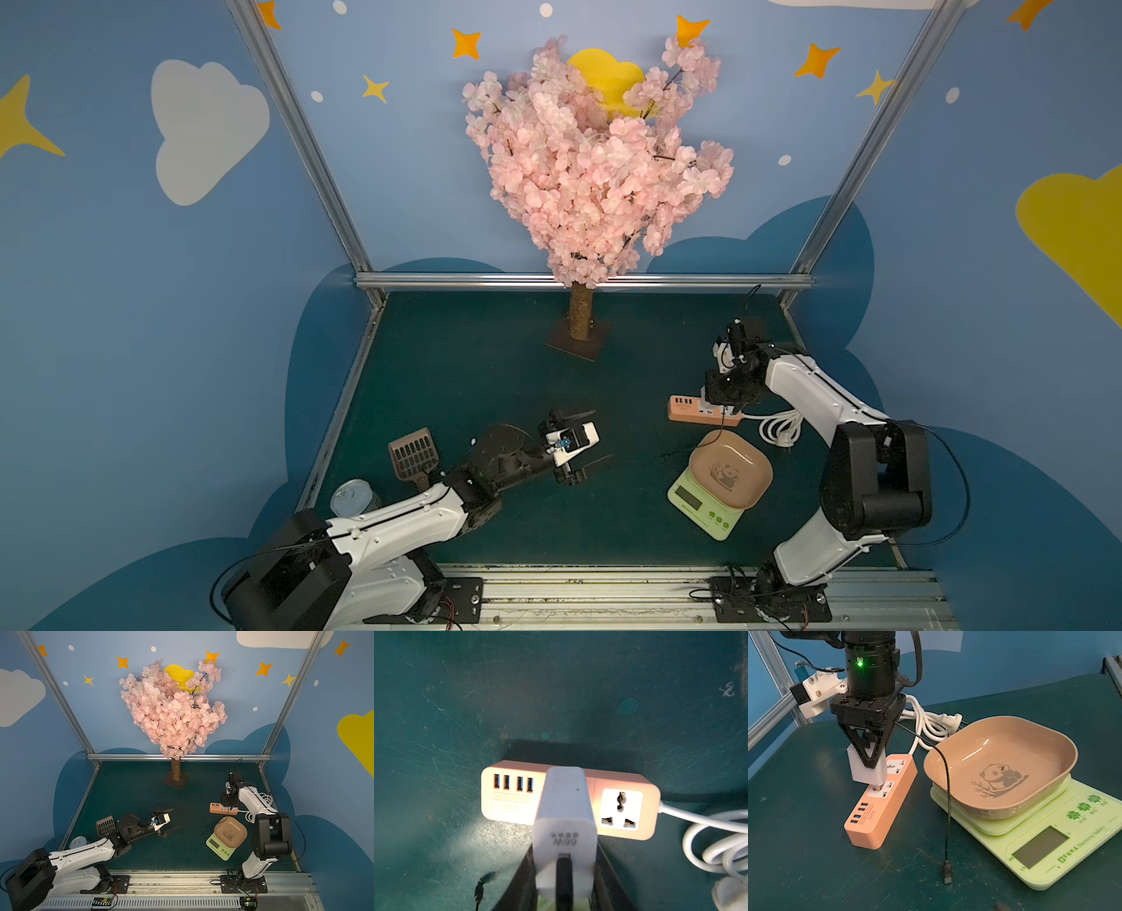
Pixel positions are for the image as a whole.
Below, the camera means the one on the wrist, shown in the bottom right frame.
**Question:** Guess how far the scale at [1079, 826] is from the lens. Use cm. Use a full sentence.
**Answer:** Seen from the camera, the scale at [1079, 826] lies at a depth of 33.2 centimetres.

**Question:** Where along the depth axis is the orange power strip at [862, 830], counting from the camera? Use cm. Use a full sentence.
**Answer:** The estimated depth of the orange power strip at [862, 830] from the camera is 36.2 centimetres.

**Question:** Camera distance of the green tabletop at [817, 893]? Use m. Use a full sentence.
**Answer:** From the lens, the green tabletop at [817, 893] is about 0.342 metres away.

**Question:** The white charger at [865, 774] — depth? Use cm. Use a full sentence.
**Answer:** In camera coordinates, the white charger at [865, 774] has a depth of 38.8 centimetres.

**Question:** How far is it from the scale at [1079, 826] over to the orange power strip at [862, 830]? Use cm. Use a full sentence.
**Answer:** The scale at [1079, 826] and the orange power strip at [862, 830] are 23.1 centimetres apart.

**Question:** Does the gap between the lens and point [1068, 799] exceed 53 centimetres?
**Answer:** Nope

